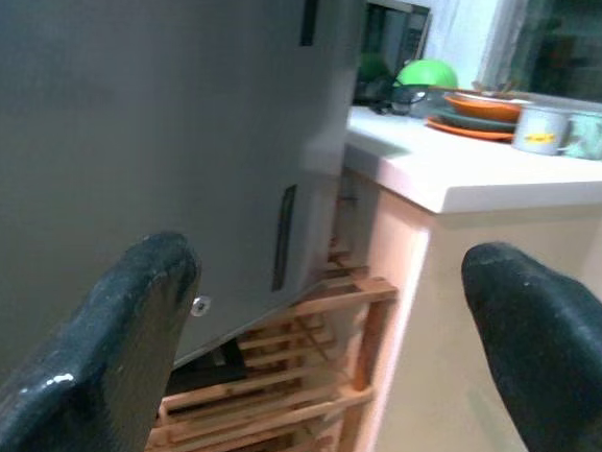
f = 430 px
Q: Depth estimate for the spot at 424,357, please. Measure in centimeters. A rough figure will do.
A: 63 centimeters
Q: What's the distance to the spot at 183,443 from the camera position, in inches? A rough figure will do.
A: 21 inches
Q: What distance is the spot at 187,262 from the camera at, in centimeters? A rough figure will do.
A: 9 centimeters
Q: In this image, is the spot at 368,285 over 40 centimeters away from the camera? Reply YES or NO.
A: YES
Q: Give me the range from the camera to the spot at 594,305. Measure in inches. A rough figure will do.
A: 3 inches
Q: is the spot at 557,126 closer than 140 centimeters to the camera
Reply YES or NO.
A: YES
